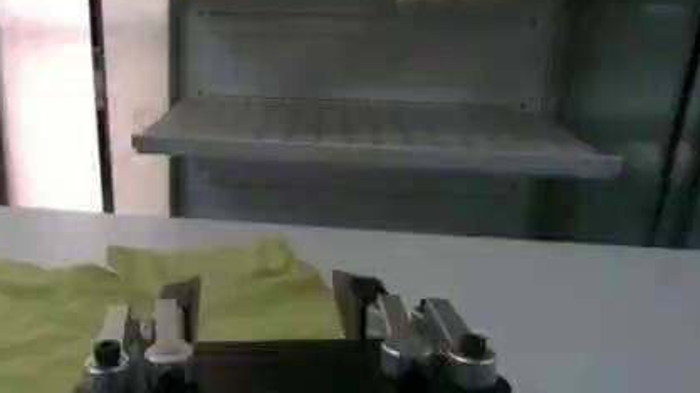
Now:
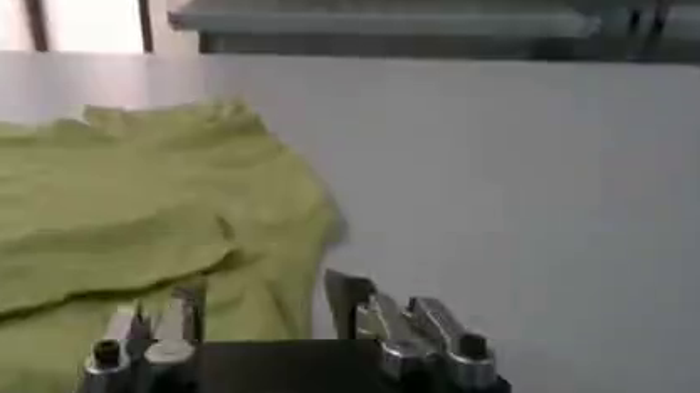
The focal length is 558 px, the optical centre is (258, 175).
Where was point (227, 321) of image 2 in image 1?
out of view
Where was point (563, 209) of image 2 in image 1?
out of view
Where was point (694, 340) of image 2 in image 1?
out of view
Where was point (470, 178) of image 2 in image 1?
out of view
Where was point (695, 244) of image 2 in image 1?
out of view
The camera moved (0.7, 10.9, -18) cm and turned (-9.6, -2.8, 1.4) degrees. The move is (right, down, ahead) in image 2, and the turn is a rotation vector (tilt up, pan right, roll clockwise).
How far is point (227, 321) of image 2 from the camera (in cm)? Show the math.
Same point in image 1: out of view, so can't triangulate
Depth ≈ 27.4 cm
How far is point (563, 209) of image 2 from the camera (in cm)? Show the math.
Same point in image 1: out of view, so can't triangulate
Depth ≈ 36.5 cm
